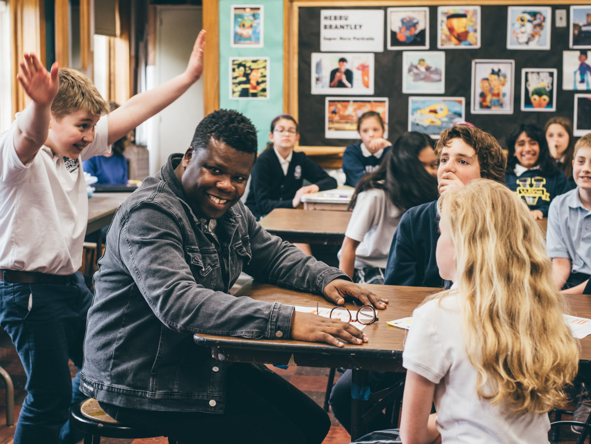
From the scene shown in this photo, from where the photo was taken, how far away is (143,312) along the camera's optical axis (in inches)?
62.0

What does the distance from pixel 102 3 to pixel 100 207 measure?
3.26 metres

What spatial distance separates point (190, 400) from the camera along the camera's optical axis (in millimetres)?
1561

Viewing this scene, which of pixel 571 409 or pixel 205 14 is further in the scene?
pixel 205 14

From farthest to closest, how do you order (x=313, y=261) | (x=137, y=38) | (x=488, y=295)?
(x=137, y=38) → (x=313, y=261) → (x=488, y=295)

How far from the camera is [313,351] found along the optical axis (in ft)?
4.72

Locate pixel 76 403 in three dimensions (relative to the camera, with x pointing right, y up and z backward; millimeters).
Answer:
(-612, -508, -1738)

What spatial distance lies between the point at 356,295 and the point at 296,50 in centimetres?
411

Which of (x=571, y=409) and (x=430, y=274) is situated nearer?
(x=430, y=274)

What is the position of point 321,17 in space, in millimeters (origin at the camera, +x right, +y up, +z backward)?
(229, 1803, -5515)

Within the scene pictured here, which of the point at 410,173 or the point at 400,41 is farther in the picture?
the point at 400,41

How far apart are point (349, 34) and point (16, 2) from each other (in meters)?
2.85

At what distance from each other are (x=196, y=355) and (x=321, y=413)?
1.48ft

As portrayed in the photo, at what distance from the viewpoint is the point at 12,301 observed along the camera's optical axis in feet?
6.38

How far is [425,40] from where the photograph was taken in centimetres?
546

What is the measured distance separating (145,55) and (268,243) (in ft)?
22.9

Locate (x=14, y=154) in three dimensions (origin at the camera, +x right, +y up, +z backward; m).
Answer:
(-0.79, 0.19, -1.74)

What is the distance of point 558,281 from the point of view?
9.49ft

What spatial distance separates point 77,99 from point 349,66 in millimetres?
3931

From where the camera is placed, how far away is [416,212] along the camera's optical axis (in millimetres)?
2253

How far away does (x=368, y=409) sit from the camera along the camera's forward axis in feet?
5.99

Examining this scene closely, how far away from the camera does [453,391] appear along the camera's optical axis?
48.4 inches

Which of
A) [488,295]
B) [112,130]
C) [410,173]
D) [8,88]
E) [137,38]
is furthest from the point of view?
[137,38]
